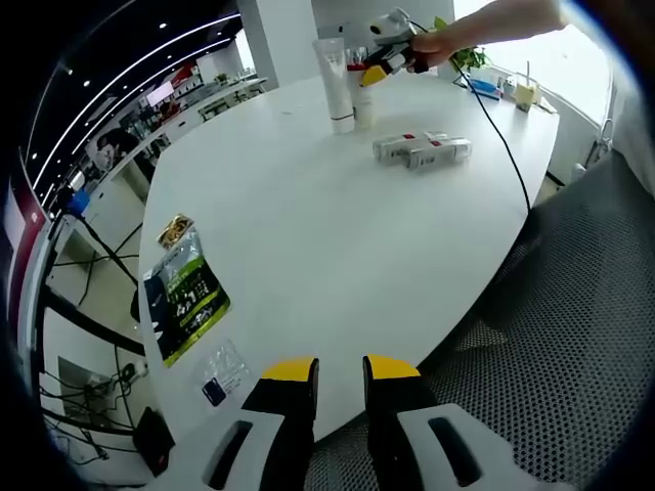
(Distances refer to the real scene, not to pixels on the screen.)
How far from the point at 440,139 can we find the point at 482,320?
24.6cm

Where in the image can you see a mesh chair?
[574,307]

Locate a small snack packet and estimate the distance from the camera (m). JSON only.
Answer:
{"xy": [173, 233], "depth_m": 0.267}

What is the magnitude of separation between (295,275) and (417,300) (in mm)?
109

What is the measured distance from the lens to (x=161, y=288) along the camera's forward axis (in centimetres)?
20.8

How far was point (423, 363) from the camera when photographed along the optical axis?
138 mm

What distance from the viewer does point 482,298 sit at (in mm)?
157

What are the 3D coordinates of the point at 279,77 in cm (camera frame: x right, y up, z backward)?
(-68.8, 215.6, -181.5)

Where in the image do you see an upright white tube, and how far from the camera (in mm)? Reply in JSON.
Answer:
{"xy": [333, 82], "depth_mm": 257}

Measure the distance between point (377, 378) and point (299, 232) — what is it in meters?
0.170

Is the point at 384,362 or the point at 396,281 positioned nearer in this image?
the point at 384,362

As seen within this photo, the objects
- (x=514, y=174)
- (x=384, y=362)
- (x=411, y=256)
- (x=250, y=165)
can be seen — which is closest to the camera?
(x=384, y=362)

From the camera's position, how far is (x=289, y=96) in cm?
62.9

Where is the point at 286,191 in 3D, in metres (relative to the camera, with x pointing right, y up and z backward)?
(-0.068, 0.088, -0.267)

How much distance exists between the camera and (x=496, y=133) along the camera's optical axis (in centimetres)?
32.3

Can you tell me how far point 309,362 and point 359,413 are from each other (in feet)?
0.232

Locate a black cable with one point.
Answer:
(508, 148)

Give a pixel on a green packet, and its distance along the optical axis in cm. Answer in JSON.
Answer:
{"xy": [185, 292], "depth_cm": 19.9}

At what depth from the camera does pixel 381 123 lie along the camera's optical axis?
358 mm

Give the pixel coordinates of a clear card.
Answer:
(220, 383)

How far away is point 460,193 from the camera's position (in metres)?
0.225

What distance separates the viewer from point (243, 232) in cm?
23.7

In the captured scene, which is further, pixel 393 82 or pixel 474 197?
pixel 393 82
